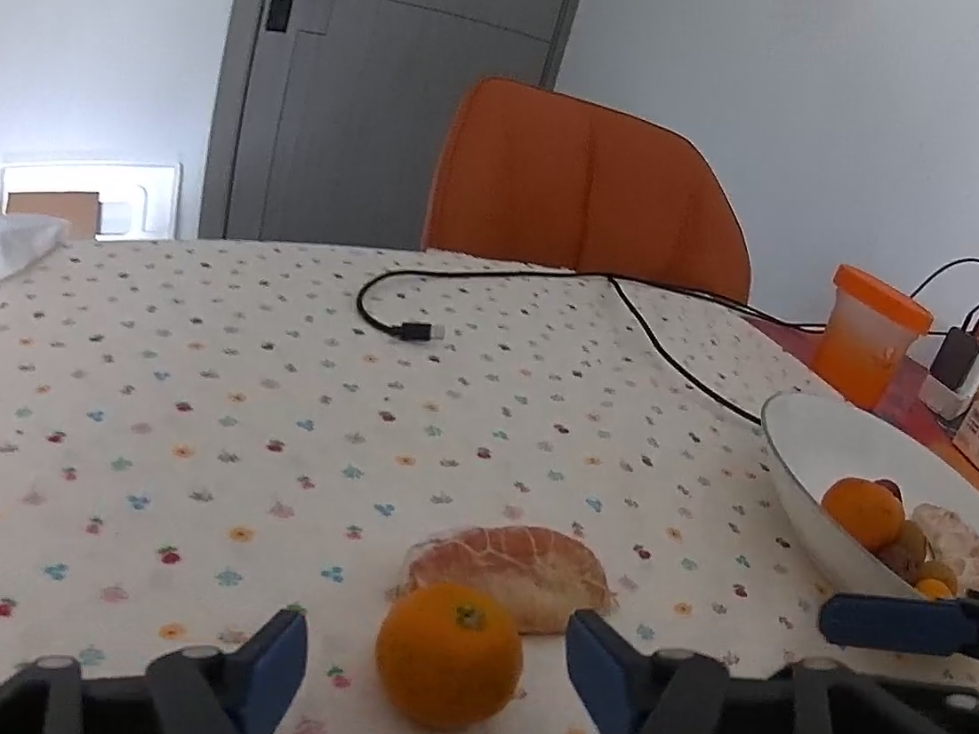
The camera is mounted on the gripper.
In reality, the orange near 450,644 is 4 centimeters wide.
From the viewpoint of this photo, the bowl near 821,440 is 35 centimeters away.
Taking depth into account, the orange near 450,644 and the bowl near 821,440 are 30 centimeters apart.
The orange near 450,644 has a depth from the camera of 16 centimeters.
